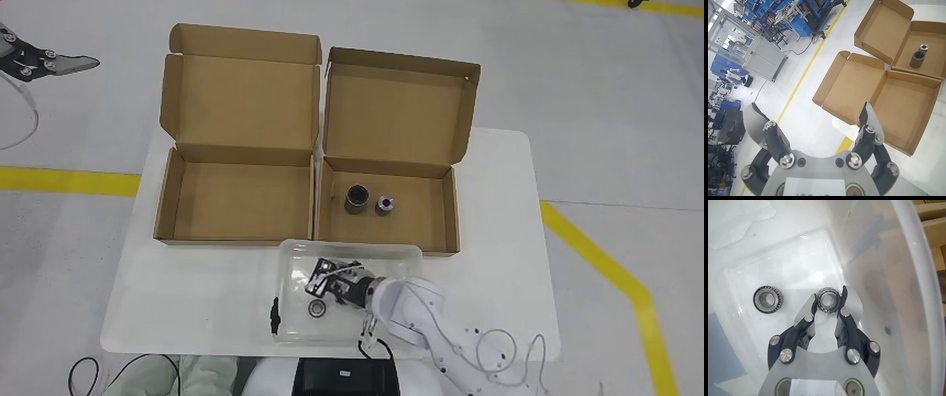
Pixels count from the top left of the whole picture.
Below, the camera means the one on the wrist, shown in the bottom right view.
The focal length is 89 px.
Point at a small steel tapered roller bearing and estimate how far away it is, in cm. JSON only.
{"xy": [827, 302], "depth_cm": 13.7}
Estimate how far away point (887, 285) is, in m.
0.071
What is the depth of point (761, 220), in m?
0.124
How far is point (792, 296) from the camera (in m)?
0.133
